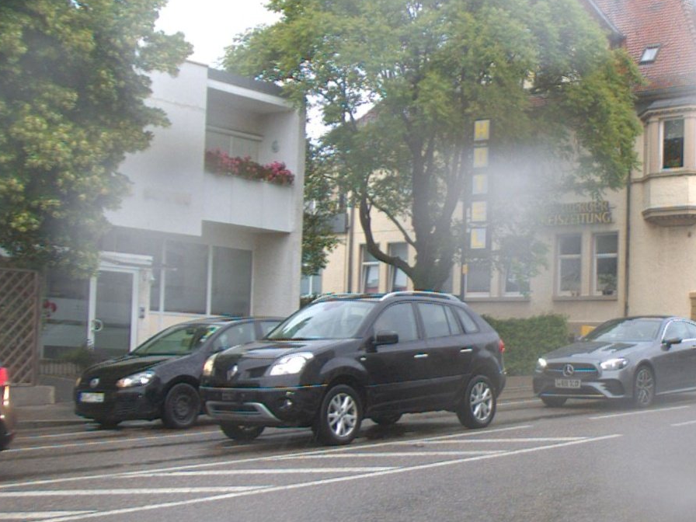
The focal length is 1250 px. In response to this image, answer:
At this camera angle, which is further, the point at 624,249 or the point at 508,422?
the point at 624,249

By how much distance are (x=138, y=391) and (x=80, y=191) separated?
15.7 feet

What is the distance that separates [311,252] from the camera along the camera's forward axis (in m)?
39.9

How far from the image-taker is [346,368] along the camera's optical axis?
1428 centimetres

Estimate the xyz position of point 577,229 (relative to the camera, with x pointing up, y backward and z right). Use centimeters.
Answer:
(100, -4097, 757)

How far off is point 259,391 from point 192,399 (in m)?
3.64

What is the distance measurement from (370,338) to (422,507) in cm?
548

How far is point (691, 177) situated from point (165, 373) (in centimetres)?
2435

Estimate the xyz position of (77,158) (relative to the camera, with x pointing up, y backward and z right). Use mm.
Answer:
(1487, -19730, -4139)

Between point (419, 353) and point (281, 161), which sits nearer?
point (419, 353)

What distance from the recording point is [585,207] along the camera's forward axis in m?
40.7

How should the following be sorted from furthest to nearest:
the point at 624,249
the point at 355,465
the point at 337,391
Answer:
the point at 624,249 → the point at 337,391 → the point at 355,465

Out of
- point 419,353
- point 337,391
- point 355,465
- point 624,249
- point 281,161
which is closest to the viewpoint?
point 355,465

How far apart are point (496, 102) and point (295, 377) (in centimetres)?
1747

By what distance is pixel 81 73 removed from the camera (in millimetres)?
22037

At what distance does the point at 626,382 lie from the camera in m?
19.3

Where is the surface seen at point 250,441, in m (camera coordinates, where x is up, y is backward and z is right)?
(-1.93, -14.12, -1.09)

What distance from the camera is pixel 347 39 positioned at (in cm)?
3131

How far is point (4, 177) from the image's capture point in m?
19.3

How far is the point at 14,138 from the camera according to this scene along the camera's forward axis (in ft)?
65.7

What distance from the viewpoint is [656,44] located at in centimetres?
4094

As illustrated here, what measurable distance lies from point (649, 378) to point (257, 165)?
14.7m

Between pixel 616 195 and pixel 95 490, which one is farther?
pixel 616 195
